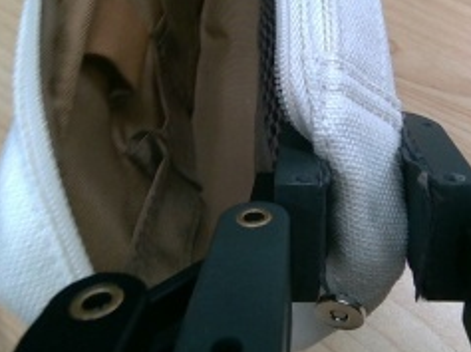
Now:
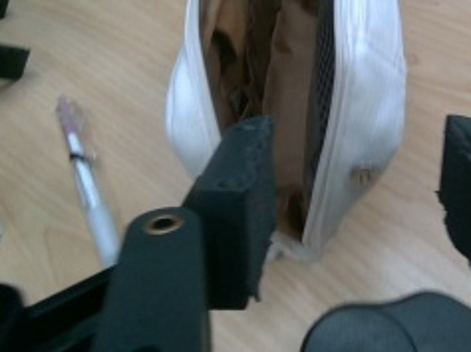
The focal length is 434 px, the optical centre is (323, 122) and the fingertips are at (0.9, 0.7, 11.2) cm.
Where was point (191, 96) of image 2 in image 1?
[31, 212]
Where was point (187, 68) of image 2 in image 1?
[20, 158]
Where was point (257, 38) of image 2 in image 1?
[176, 30]
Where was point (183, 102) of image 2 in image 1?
[16, 227]
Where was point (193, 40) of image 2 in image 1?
[31, 105]
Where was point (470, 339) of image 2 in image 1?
out of view
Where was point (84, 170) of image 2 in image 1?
out of view
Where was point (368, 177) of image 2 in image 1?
[346, 315]
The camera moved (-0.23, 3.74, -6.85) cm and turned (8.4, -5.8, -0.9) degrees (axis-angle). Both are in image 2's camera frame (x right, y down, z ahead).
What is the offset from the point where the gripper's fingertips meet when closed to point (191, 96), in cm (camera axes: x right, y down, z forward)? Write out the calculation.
Match in image 1: (31, 212)
Lens distortion: small
With the camera's turn undone = (31, 212) rotated by (-8.4, 5.8, 0.9) degrees = (79, 269)
Disparity in y = 269 - 96 = 173 px
Pixels from centre = 269 - 122 = 147 px
Depth = (focal length × move down - pixels from centre × move ahead) / disparity = (434 × 3.74 - 147 × (-6.85)) / 173 = (1623.16 - (-1006.95)) / 173 = 2630.11 / 173 = 15.2 cm
Right of the camera = (x - centre x) × depth / focal length = (191 - 323) × 15.2 / 434 = -4.6 cm
Down from the camera = (y - centre y) × depth / focal length = (96 - 122) × 15.2 / 434 = -0.9 cm
From the fingertips = (right, down, depth) - fingertips = (-4.6, -0.9, 15.2) - (0.9, 0.7, 11.2) = (-5.5, -1.6, 4.0) cm
Would closing now pinch that exact spot? no
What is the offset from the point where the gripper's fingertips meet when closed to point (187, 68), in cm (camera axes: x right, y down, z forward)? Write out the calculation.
Match in image 1: (20, 158)
Lens distortion: small
With the camera's turn undone = (20, 158) rotated by (-8.4, 5.8, 0.9) degrees = (75, 215)
Disparity in y = 215 - 68 = 147 px
Pixels from centre = 215 - 122 = 93 px
Depth = (focal length × move down - pixels from centre × move ahead) / disparity = (434 × 3.74 - 93 × (-6.85)) / 147 = (1623.16 - (-637.05)) / 147 = 2260.21 / 147 = 15.4 cm
Right of the camera = (x - centre x) × depth / focal length = (187 - 323) × 15.4 / 434 = -4.8 cm
Down from the camera = (y - centre y) × depth / focal length = (68 - 122) × 15.4 / 434 = -1.9 cm
From the fingertips = (right, down, depth) - fingertips = (-4.8, -1.9, 15.4) - (0.9, 0.7, 11.2) = (-5.7, -2.6, 4.2) cm
Would closing now pinch that exact spot? no
